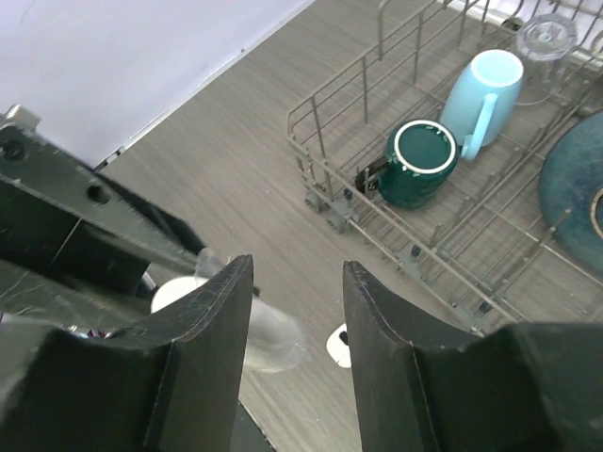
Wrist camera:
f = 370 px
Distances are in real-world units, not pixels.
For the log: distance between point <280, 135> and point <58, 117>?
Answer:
about 0.383 meters
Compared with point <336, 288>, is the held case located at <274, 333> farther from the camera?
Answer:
no
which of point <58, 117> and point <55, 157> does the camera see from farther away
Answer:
point <58, 117>
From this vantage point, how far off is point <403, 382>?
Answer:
about 0.061 meters
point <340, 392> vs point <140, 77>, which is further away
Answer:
point <140, 77>
